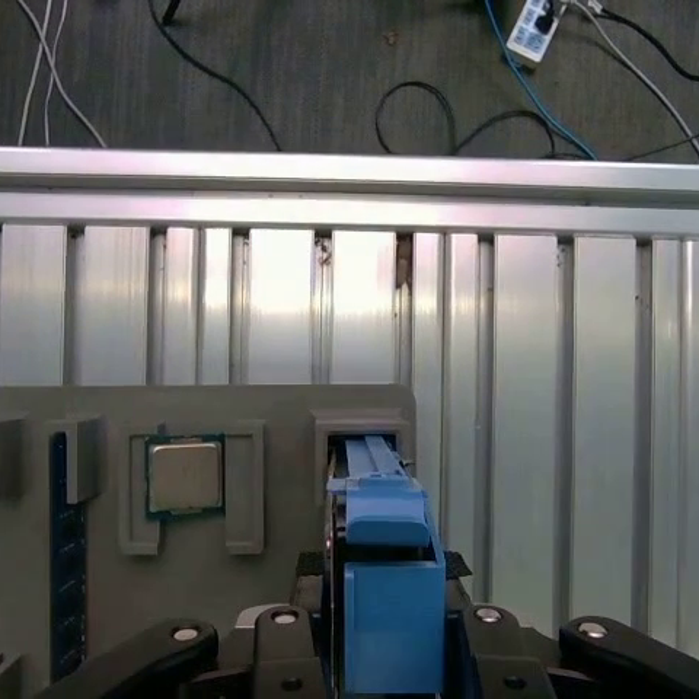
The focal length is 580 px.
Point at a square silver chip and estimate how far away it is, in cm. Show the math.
Location: (185, 476)
Endpoints: (183, 440), (186, 513)
Apparent size = sqrt((186 - 183)**2 + (513 - 440)**2) = 73 px
Physical size ~ 3.3 cm
Depth = focal length * physical size / apparent size = 580 * 3.3 / 73 = 26.2 cm
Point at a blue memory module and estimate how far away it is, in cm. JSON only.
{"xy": [58, 583], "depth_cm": 24.5}
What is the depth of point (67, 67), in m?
1.12
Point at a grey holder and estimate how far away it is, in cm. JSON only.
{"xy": [270, 408], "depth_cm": 26.9}
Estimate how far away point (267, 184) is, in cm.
28.3
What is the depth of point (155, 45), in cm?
112.7
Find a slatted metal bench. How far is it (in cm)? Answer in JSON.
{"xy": [605, 437], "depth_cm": 28.4}
